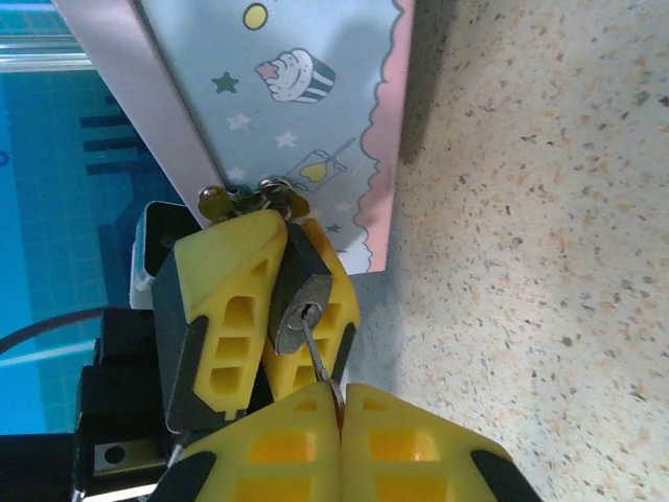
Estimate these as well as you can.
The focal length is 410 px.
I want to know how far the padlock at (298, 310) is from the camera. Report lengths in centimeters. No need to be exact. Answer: 12 cm
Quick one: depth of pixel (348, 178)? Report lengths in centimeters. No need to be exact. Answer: 14 cm
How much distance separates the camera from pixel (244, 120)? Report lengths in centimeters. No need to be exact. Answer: 11 cm
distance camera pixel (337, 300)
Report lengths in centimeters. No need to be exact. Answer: 14 cm
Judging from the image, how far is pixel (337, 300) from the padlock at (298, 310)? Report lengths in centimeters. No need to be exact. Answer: 2 cm
